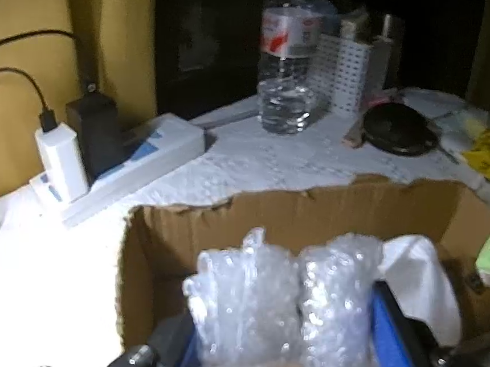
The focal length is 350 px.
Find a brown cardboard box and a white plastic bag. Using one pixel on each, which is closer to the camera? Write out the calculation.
Brown cardboard box: at (165, 241), depth ~ 22.0 cm
White plastic bag: at (241, 295), depth ~ 9.9 cm
Depths: 9.9 < 22.0
Closer to the camera: white plastic bag
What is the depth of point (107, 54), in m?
0.273
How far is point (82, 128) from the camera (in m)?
0.253
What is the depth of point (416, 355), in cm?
7.7
